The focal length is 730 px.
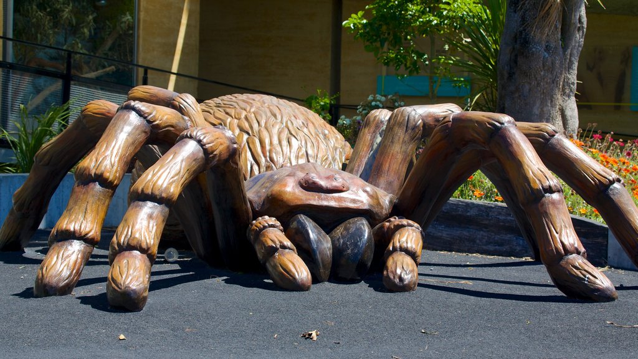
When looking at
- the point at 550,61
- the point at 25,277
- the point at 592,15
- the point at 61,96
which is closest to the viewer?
the point at 25,277

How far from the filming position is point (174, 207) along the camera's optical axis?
11.1 ft

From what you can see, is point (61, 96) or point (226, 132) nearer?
point (226, 132)

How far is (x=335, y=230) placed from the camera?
308 cm

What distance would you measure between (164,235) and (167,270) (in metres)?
0.67

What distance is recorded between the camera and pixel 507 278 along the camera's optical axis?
3744 mm

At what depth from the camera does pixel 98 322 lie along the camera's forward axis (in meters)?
2.36

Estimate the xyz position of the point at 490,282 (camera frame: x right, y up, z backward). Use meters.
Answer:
(0.84, -0.50, -3.54)

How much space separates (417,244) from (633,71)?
13135 millimetres

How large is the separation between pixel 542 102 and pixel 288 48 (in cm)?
902

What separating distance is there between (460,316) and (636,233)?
860 millimetres

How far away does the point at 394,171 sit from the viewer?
141 inches

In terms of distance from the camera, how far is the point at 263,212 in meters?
3.15

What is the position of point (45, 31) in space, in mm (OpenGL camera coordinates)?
(-4027, 2181, -10695)

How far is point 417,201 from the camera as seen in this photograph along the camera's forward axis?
3.30m

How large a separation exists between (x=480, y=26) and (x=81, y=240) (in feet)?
24.2

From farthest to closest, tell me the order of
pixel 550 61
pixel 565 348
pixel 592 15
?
pixel 592 15, pixel 550 61, pixel 565 348

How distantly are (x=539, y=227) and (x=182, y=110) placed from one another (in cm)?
169

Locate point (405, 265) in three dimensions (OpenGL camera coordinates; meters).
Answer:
(0.35, -0.35, -2.96)

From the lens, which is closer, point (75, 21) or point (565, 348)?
point (565, 348)

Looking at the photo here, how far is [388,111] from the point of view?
392 cm

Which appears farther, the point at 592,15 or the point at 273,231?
the point at 592,15

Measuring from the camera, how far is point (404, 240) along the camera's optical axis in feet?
9.96
